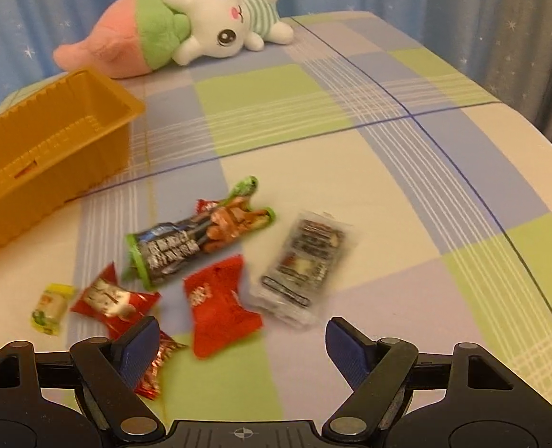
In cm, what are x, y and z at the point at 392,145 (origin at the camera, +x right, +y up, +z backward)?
(12.2, 8.1, -35.1)

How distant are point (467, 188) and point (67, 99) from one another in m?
0.492

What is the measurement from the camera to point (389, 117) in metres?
0.382

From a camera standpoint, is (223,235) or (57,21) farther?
(57,21)

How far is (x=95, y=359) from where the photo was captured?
75mm

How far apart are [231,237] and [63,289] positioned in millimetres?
148

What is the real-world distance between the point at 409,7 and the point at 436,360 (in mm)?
979

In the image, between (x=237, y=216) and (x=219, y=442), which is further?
(x=237, y=216)

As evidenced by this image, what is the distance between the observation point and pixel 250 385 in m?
0.209

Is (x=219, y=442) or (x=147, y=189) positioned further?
(x=147, y=189)

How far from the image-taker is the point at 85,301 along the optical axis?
22.4 cm

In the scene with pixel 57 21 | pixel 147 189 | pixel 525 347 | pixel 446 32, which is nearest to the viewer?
pixel 525 347

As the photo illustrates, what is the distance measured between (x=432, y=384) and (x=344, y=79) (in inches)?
17.09

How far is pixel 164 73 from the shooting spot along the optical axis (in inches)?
19.77

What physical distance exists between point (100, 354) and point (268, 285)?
0.522ft

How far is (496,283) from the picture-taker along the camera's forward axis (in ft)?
0.786

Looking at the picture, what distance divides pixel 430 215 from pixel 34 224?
0.388 meters

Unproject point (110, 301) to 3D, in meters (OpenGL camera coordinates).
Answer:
(-0.111, -0.052, -0.219)

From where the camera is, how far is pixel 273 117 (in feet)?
1.293

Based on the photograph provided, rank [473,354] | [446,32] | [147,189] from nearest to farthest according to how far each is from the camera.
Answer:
[473,354]
[147,189]
[446,32]

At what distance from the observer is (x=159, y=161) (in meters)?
0.359

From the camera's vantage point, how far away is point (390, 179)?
0.319 m

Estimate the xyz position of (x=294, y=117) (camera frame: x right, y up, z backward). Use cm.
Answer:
(2.2, 12.0, -39.1)
